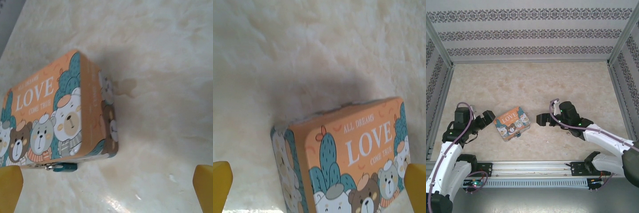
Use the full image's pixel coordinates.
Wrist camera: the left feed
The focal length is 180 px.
Input: how far till the fingertips are even with the tiny teal padlock at 63,167
1. 162 millimetres 2. 110 millimetres 3. 240 millimetres 4. 356 millimetres
Output: 2
Input: Right or left: which way to slide the gripper toward the tiny teal padlock at 63,167?
1. left 2. right
Output: 1
